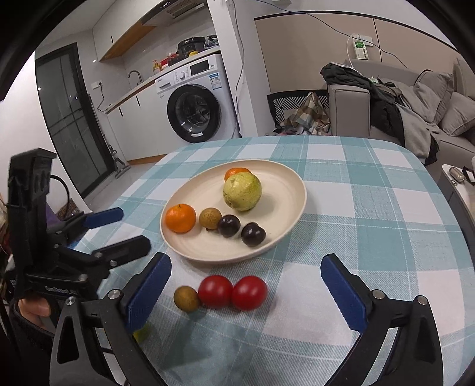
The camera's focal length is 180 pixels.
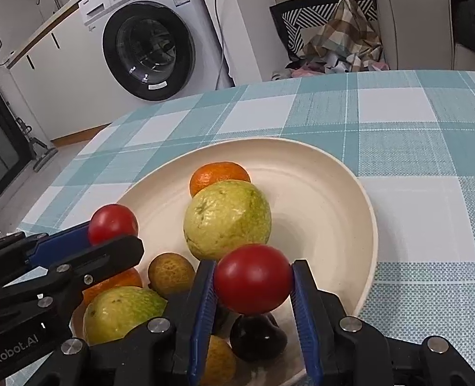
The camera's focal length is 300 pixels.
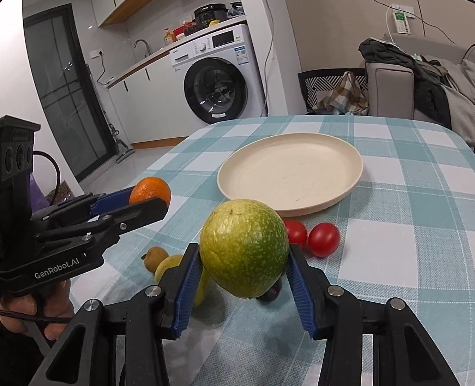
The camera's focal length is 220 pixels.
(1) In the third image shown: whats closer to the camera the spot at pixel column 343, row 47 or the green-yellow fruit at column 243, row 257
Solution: That's the green-yellow fruit at column 243, row 257.
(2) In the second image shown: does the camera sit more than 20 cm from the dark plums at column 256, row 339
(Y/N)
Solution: N
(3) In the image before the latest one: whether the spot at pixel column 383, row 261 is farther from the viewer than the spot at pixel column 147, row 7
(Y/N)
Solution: N
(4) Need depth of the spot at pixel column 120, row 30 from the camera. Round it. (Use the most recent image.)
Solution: I'd estimate 176 cm.
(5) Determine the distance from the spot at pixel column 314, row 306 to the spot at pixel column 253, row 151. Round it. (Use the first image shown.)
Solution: It comes to 34 cm.
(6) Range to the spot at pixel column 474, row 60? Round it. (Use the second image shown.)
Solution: Somewhere near 56 cm.
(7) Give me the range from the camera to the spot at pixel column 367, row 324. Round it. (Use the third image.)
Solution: The spot at pixel column 367, row 324 sits about 6 cm away.
